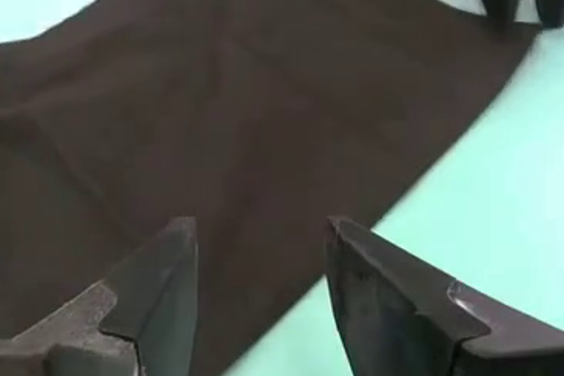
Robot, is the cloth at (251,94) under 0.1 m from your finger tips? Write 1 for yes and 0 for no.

0

